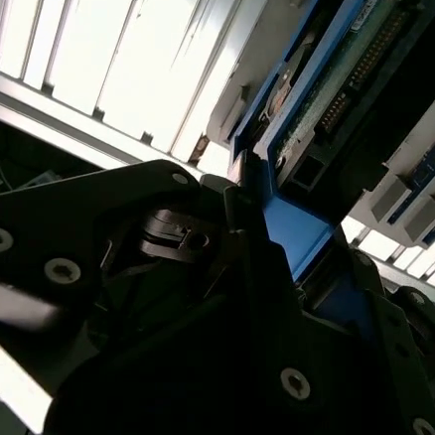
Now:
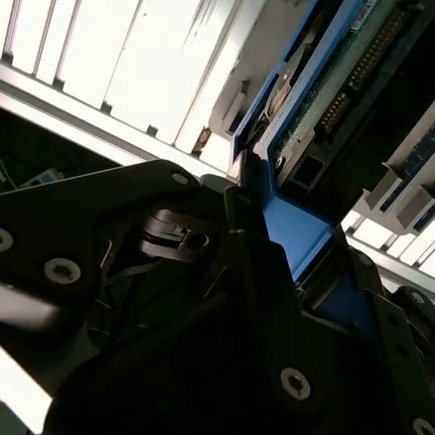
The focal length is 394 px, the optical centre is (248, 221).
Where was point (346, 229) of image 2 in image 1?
[350, 238]
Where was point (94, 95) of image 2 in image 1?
[86, 102]
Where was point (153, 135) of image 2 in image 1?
[148, 143]
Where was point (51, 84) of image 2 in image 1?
[39, 90]
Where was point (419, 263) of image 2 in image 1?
[427, 276]
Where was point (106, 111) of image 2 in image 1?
[98, 118]
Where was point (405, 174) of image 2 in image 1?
[414, 184]
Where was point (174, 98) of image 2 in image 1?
[170, 104]
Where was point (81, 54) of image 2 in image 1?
[72, 57]
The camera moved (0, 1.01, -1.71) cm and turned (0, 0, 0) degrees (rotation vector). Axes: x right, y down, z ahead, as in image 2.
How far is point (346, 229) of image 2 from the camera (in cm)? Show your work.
Match in image 1: (350, 238)
Lens distortion: small
With the camera's turn undone = (350, 238) rotated by (0, 0, 0) degrees = (350, 238)
Disparity in y = 238 - 229 = 9 px, too small to triangulate
Depth by eye: about 36.8 cm
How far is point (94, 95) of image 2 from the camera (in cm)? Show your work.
Match in image 1: (86, 102)
Lens distortion: small
With the camera's turn undone = (86, 102) rotated by (0, 0, 0) degrees = (86, 102)
Disparity in x = 86 - 94 = -8 px, too small to triangulate
Depth by eye: about 31.1 cm
